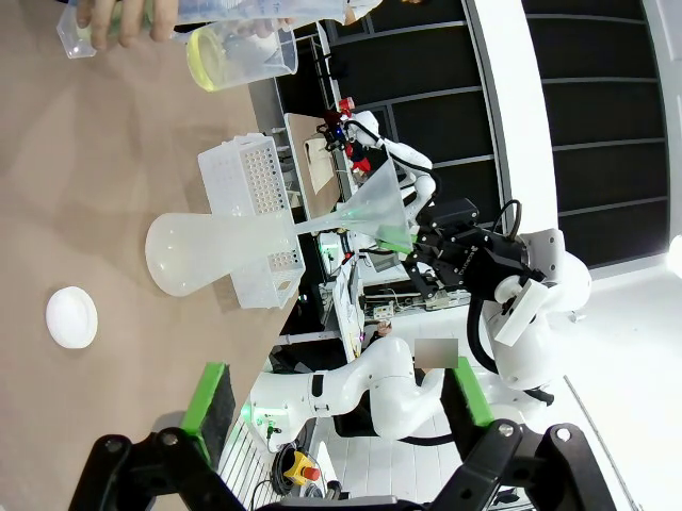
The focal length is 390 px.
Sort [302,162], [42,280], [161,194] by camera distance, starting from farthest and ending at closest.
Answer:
1. [302,162]
2. [161,194]
3. [42,280]

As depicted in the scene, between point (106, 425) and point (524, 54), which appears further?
point (524, 54)

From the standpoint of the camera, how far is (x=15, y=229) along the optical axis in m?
0.229

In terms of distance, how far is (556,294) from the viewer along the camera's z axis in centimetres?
46.1

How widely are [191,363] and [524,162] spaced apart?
4.474m

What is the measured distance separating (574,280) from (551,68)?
4427 mm

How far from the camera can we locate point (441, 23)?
12.228 ft

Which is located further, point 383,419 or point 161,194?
point 383,419

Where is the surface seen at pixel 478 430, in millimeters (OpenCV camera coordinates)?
(41, 49, 101)

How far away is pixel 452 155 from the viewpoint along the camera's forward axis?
4.320 metres

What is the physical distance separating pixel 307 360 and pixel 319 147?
1375 millimetres

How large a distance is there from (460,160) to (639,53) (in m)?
2.979

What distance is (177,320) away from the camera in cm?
44.9

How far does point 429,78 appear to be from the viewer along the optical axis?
400.5 centimetres

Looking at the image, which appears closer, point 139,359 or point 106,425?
point 106,425

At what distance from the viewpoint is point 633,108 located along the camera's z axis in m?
3.570

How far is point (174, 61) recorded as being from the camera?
511mm

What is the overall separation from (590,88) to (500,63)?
1229mm

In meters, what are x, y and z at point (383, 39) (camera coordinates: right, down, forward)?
(0.507, -2.560, 3.911)

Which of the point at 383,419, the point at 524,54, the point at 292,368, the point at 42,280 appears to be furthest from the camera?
the point at 524,54

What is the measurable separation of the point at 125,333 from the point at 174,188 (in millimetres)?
222

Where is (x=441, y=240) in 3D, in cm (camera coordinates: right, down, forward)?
(11.3, -2.5, 41.4)

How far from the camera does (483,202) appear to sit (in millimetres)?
4475
